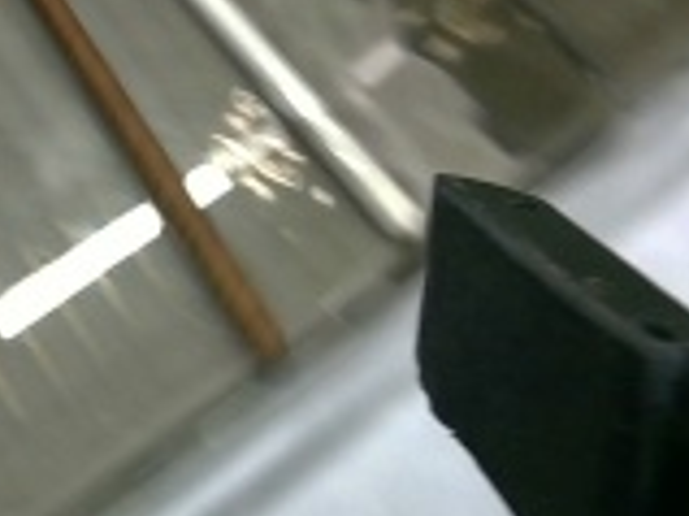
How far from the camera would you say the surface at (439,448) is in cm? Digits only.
21.9
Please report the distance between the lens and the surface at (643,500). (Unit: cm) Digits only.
7.9
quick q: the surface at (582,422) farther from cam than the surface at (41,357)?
No
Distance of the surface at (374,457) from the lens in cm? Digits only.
21.4
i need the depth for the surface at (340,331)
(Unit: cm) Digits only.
21.9
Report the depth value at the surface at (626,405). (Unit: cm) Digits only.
7.7
